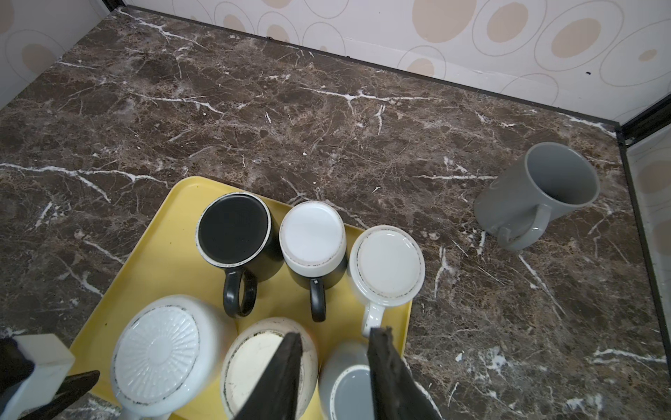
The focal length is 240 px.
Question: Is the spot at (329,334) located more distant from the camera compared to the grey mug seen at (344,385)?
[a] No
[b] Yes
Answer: [b]

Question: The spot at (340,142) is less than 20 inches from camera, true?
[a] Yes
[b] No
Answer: [a]

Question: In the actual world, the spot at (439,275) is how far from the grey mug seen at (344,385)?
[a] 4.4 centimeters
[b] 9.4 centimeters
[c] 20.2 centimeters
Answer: [c]

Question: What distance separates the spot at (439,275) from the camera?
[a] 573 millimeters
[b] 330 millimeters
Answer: [b]

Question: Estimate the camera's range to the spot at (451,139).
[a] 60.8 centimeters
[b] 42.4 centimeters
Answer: [b]

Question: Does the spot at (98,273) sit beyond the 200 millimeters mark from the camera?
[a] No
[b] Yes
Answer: [b]

